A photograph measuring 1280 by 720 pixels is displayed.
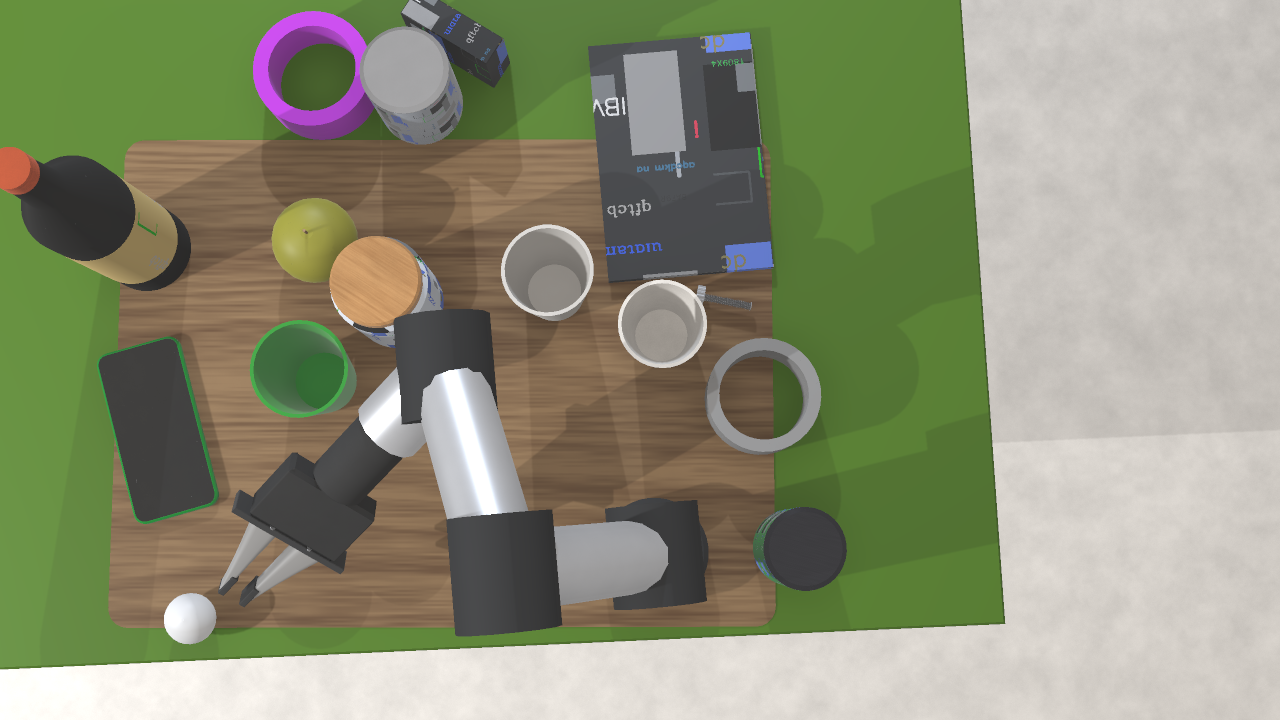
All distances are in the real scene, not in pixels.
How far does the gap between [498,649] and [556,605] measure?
1.142 meters

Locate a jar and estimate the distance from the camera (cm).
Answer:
(382, 286), 122.1 cm

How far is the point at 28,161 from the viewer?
3.457 ft

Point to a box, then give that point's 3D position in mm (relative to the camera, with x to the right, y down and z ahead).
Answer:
(460, 38), at (-153, -275, 1302)

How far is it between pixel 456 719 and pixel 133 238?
1072 mm

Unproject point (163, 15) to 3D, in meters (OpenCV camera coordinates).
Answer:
(-0.431, -0.311, 1.377)

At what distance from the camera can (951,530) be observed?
1.325 m

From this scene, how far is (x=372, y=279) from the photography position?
1.221 metres

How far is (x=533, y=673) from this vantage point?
2100 mm

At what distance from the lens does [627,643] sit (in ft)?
6.906

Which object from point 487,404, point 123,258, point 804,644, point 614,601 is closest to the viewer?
point 487,404

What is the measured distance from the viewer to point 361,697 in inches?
82.55

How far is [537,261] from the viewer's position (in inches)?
52.09

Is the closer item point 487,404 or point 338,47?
point 487,404

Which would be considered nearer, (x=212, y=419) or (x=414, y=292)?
(x=414, y=292)

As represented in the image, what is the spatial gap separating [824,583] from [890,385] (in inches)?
8.67

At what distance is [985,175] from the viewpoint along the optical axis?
2.180 meters

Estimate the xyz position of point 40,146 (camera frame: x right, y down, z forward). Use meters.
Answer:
(-0.536, -0.191, 1.364)

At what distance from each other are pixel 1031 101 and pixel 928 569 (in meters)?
1.078
